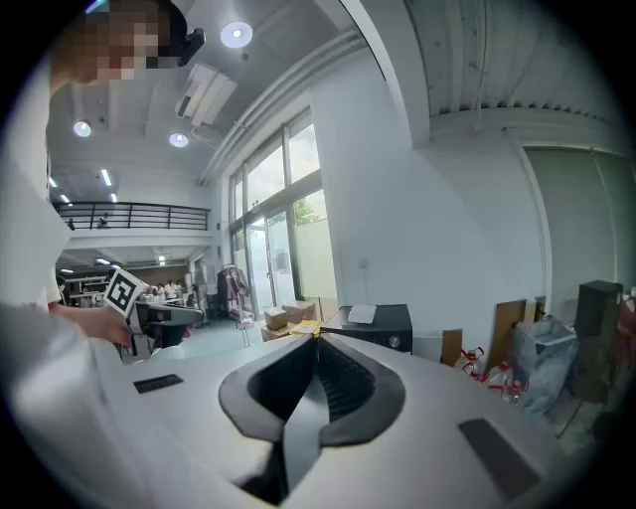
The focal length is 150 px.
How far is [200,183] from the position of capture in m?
4.035

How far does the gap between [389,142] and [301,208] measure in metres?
1.662

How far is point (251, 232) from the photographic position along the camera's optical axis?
3484mm

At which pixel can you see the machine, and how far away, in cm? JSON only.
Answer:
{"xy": [370, 327], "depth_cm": 84.3}

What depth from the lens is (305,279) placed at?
2510 millimetres

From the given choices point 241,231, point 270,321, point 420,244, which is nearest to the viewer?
point 420,244

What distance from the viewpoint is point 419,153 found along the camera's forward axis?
1.190 metres

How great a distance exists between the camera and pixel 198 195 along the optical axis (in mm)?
4032

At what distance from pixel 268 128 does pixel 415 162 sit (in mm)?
3290

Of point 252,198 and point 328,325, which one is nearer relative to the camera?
point 328,325

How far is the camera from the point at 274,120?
2.565 m

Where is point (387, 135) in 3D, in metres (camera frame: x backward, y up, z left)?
(-1.356, 1.387, -0.803)

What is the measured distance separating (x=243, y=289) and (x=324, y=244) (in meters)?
2.360

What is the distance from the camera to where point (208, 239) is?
4282 millimetres

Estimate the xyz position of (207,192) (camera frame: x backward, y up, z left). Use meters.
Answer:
(-4.298, 2.225, 3.828)

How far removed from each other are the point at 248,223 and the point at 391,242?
323.6cm

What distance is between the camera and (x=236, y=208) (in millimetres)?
3984

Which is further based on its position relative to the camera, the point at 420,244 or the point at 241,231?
the point at 241,231
